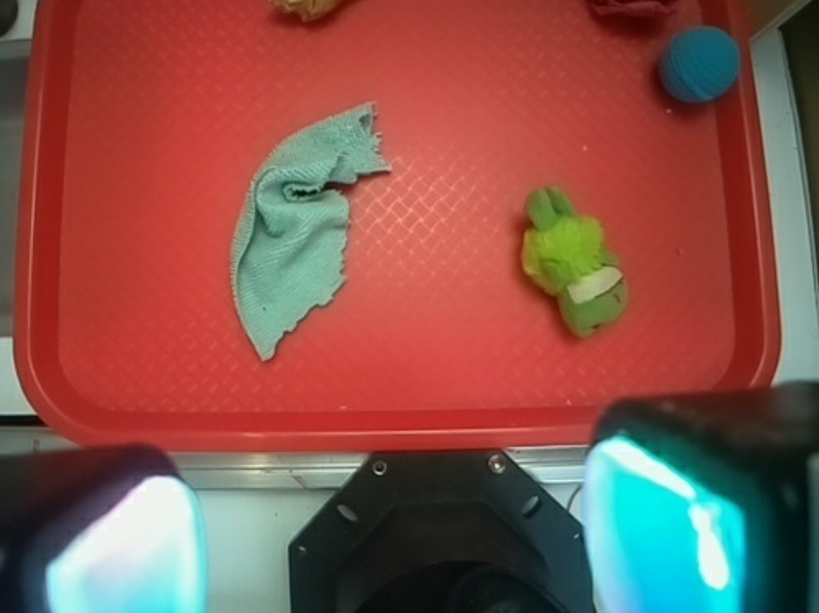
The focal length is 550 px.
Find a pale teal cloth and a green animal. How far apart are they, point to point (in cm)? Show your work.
Pale teal cloth: pixel (296, 224), depth ≈ 27.4 cm
Green animal: pixel (574, 260), depth ≈ 26.0 cm
Offset across the image ≈ 13.7 cm
Depth offset = 27.4 - 26.0 = 1.4 cm
Distance = √(offset across the image² + depth offset²) = √(13.7² + 1.4²) = 13.8 cm
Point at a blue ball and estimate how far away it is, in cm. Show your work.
Pixel: (699, 63)
Opposite edges: (660, 64), (739, 64)
Size in the image = 739 - 660 = 79 px
Real size ≈ 4.3 cm
Depth = focal length × real size / size in the image = 550 × 4.3 / 79 = 29.9 cm
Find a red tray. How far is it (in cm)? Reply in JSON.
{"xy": [439, 380], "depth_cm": 28.5}
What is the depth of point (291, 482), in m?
0.282
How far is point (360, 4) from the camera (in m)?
0.301
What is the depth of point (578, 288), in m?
0.260
